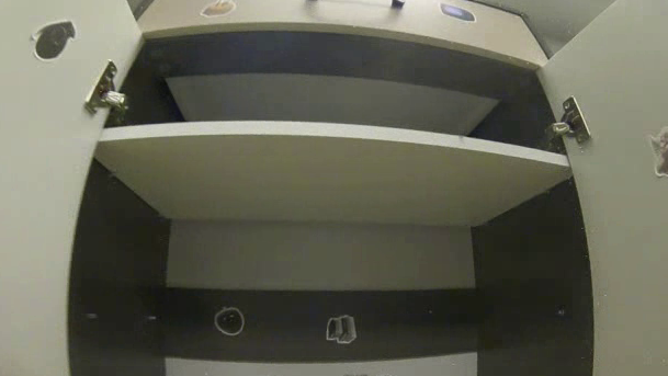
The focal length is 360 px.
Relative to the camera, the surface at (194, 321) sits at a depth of 16 inches.
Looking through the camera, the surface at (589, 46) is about 11 inches away.
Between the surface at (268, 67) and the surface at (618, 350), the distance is 19 inches.
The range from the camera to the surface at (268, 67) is 16 inches.
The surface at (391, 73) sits 16 inches from the camera.
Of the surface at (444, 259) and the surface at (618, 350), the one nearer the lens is the surface at (618, 350).
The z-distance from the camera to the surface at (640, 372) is 7 inches.
